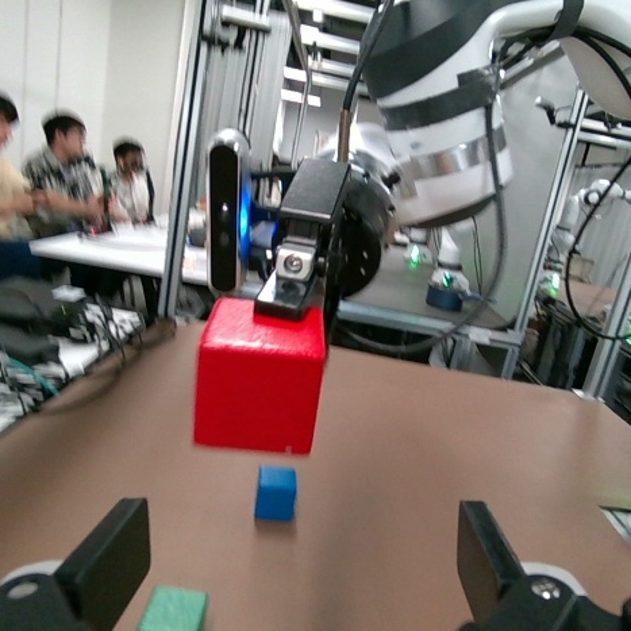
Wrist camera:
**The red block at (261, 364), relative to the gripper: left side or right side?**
left

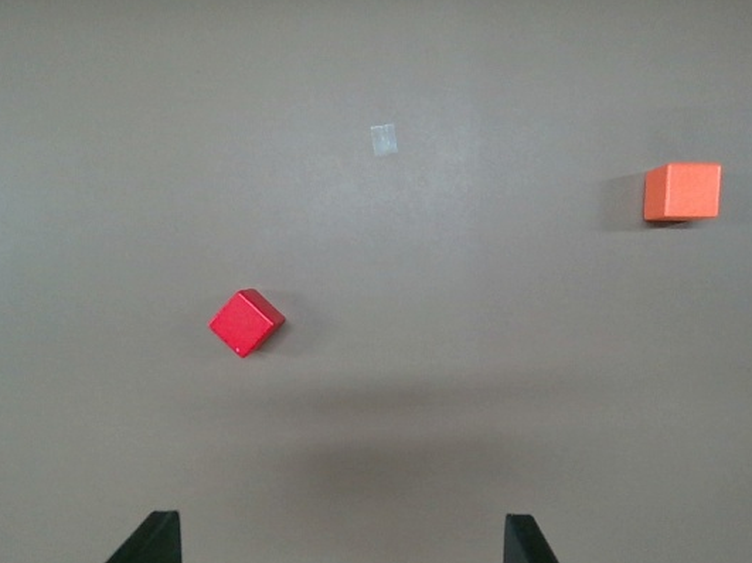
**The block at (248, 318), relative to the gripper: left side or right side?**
left

